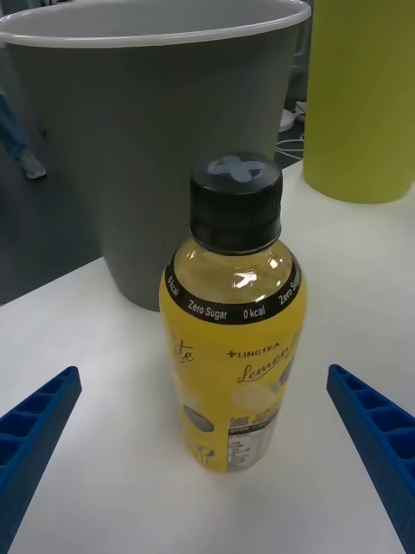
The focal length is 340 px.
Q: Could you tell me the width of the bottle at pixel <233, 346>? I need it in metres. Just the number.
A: 0.057
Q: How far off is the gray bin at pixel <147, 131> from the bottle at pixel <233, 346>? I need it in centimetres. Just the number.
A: 13.6
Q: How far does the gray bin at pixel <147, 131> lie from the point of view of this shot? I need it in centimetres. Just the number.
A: 19.3
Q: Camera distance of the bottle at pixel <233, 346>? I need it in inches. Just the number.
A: 4.9
